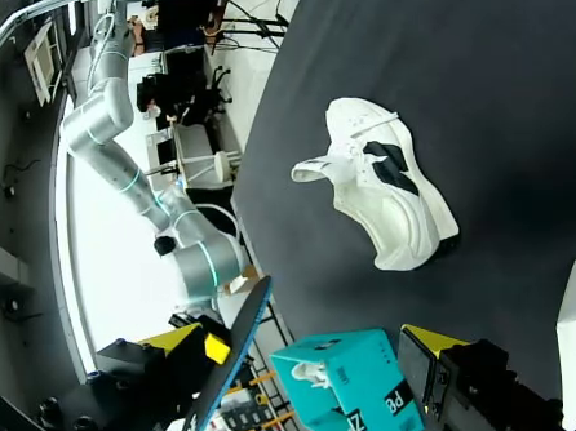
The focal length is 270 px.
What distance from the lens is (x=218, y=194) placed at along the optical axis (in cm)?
227.3

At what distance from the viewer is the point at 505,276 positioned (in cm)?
25.8

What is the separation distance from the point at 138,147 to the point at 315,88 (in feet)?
12.875

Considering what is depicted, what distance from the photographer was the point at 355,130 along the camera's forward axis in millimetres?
361

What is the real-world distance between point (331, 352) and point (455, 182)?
390 mm

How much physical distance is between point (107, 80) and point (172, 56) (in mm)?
4362

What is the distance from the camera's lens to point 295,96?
587 mm

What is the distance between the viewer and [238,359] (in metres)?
0.221

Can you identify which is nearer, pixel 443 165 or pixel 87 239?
pixel 443 165

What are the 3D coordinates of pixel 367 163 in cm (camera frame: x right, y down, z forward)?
(10.2, -6.9, 34.0)

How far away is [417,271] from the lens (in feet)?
1.308

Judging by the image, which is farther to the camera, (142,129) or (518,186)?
(142,129)

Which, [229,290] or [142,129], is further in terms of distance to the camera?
[142,129]

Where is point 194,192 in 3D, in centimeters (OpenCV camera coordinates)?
(-76.8, -18.9, 214.4)

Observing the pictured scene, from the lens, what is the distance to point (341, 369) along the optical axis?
43.7cm

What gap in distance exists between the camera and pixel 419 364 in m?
0.071

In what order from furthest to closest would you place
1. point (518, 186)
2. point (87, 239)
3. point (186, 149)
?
1. point (186, 149)
2. point (87, 239)
3. point (518, 186)

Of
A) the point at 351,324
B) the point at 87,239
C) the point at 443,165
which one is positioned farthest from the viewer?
the point at 87,239

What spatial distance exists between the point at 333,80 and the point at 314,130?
12.5 cm

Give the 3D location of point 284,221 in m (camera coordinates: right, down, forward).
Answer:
(-0.009, 0.017, 0.797)

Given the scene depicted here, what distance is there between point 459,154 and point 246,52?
288.1 cm

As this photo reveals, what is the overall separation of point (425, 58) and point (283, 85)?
1.314ft

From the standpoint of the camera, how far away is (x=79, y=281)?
261.3 centimetres
